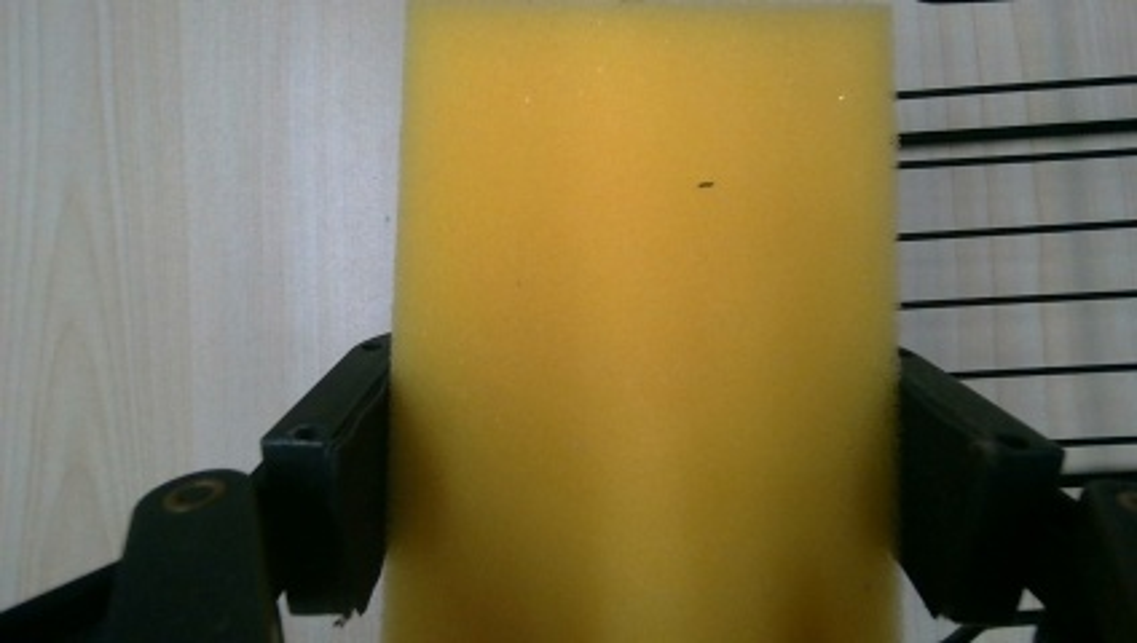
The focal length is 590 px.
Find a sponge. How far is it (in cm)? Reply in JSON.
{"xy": [644, 333], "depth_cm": 7.5}
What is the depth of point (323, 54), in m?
0.185
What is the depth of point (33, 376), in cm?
18.1
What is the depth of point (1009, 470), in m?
0.065
